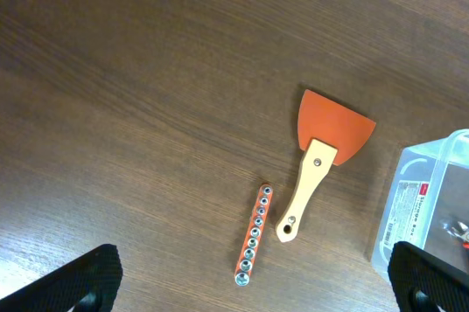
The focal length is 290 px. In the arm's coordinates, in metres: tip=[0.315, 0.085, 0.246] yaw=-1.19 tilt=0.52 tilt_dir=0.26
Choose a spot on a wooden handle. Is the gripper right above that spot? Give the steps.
Wooden handle: at (319, 156)
Going straight down, the gripper lands at: (242, 196)
Error right in the picture ≈ 0.093 m
Error up in the picture ≈ 0.051 m
Picture right, in the arm's axes = (cos(yaw), sin(yaw)) = (cos(-1.19), sin(-1.19)) = (0.372, -0.928)
Picture up, in the arm's axes = (-sin(yaw), cos(yaw)) = (0.928, 0.372)
Move = error right × picture right + error up × picture up = 0.093 × (0.372, -0.928) + 0.051 × (0.928, 0.372) = (0.082, -0.067) m
New position = tip + move = (0.315, 0.085) + (0.082, -0.067) = (0.397, 0.018) m
Length of the move = √(0.082² + (-0.067)²) = 0.106 m
Lined up (within 0.02 m)? 0.106 ≥ 0.02, so no
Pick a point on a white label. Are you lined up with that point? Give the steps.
White label: at (407, 217)
Going straight down, the gripper lands at: (242, 196)
Error right in the picture ≈ 0.175 m
Error up in the picture ≈ -0.016 m
Picture right, in the arm's axes = (cos(yaw), sin(yaw)) = (cos(-1.19), sin(-1.19)) = (0.372, -0.928)
Picture up, in the arm's axes = (-sin(yaw), cos(yaw)) = (0.928, 0.372)
Move = error right × picture right + error up × picture up = 0.175 × (0.372, -0.928) + (-0.016) × (0.928, 0.372) = (0.050, -0.168) m
New position = tip + move = (0.315, 0.085) + (0.050, -0.168) = (0.365, -0.083) m
Length of the move = √(0.050² + (-0.168)²) = 0.175 m
Lined up (within 0.02 m)? 0.175 ≥ 0.02, so no
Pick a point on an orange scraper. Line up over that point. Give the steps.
Orange scraper: at (335, 130)
Going straight down, the gripper lands at: (242, 196)
Error right in the picture ≈ 0.114 m
Error up in the picture ≈ 0.083 m
Picture right, in the arm's axes = (cos(yaw), sin(yaw)) = (cos(-1.19), sin(-1.19)) = (0.372, -0.928)
Picture up, in the arm's axes = (-sin(yaw), cos(yaw)) = (0.928, 0.372)
Move = error right × picture right + error up × picture up = 0.114 × (0.372, -0.928) + 0.083 × (0.928, 0.372) = (0.119, -0.075) m
New position = tip + move = (0.315, 0.085) + (0.119, -0.075) = (0.434, 0.010) m
Length of the move = √(0.119² + (-0.075)²) = 0.141 m
Lined up to begin with (within 0.02 m)? 0.141 ≥ 0.02, so no
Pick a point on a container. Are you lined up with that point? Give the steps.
Container: at (465, 178)
Going straight down, the gripper lands at: (242, 196)
Error right in the picture ≈ 0.295 m
Error up in the picture ≈ 0.024 m
Picture right, in the arm's axes = (cos(yaw), sin(yaw)) = (cos(-1.19), sin(-1.19)) = (0.372, -0.928)
Picture up, in the arm's axes = (-sin(yaw), cos(yaw)) = (0.928, 0.372)
Move = error right × picture right + error up × picture up = 0.295 × (0.372, -0.928) + 0.024 × (0.928, 0.372) = (0.132, -0.265) m
New position = tip + move = (0.315, 0.085) + (0.132, -0.265) = (0.447, -0.180) m
Length of the move = √(0.132² + (-0.265)²) = 0.296 m
Lined up (within 0.02 m)? 0.296 ≥ 0.02, so no
